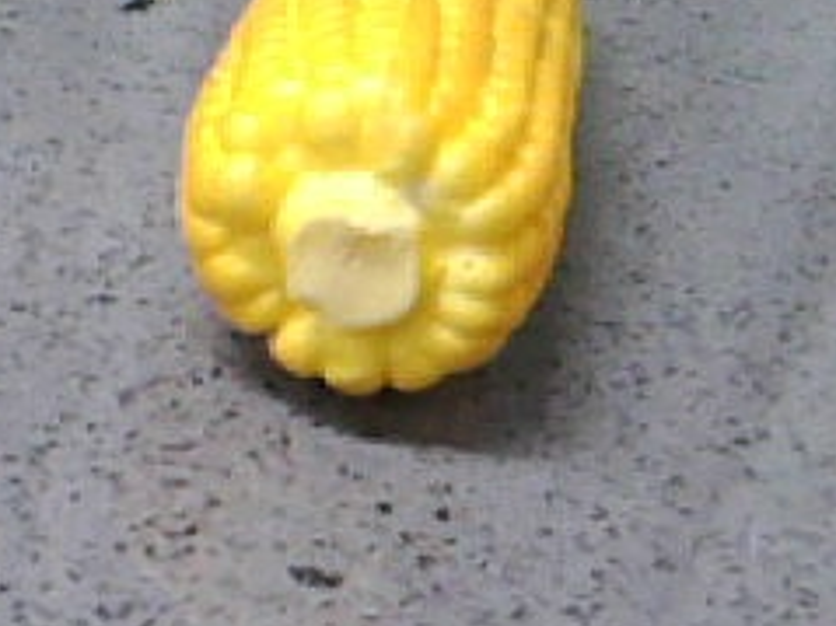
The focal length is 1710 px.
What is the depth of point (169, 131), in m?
0.29
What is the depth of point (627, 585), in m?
0.21
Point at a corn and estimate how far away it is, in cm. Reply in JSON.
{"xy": [404, 92], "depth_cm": 21.0}
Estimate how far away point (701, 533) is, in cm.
22.4
